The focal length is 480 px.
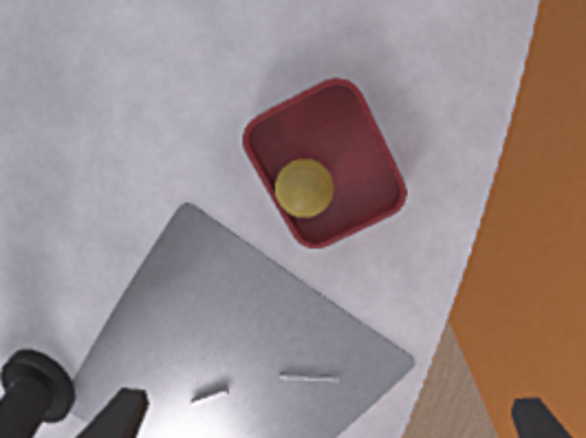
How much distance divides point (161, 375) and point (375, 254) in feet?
0.791

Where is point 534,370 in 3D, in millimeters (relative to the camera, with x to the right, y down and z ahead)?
(416, 261, 731)

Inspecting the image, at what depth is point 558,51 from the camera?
0.830 metres

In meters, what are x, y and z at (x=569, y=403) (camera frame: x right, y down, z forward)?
(0.414, 0.277, 0.603)

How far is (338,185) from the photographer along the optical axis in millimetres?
375

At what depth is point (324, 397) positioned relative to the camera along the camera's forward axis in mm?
447

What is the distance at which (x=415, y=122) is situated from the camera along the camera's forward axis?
357mm

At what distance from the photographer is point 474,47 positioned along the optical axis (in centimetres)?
33.4

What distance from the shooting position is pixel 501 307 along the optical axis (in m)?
0.918

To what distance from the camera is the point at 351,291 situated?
408 mm

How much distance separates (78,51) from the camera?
35.1 cm
